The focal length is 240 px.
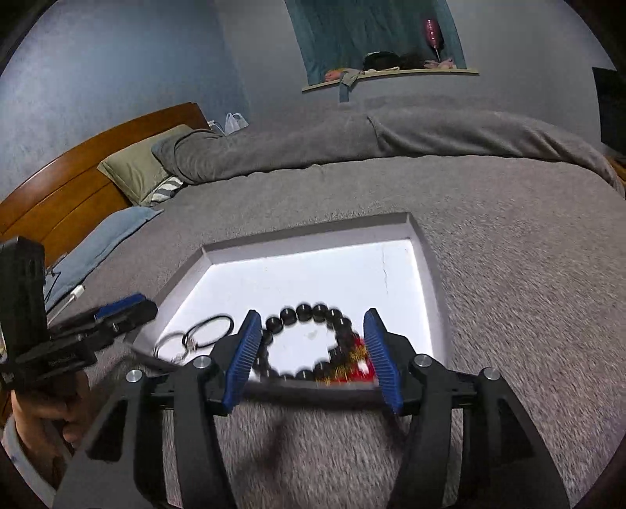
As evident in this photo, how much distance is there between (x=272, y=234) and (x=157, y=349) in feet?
0.661

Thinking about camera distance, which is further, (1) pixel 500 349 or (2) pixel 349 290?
(2) pixel 349 290

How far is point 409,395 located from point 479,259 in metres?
0.201

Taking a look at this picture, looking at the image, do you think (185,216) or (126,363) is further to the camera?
(185,216)

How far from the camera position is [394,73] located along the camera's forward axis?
1.519m

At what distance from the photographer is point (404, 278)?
8.48 inches

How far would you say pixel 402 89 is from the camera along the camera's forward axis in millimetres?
1597

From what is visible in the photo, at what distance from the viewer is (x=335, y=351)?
0.529ft

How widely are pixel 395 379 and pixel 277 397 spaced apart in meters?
0.109

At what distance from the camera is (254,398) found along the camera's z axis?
153mm

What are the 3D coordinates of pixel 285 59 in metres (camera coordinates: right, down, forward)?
(-0.236, -1.848, 1.696)

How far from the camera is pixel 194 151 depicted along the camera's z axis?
1011mm

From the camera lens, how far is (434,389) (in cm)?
6.0

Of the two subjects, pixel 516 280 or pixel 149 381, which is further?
pixel 516 280

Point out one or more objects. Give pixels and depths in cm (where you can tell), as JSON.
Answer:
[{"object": "white tray", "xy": [425, 251], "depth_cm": 20.1}, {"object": "bead bracelet", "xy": [308, 345]}]

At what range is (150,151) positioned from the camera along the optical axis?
102.2cm

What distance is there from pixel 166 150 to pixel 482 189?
1.319m

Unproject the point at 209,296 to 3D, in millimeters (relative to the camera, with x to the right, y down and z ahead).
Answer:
(-128, 50, 284)
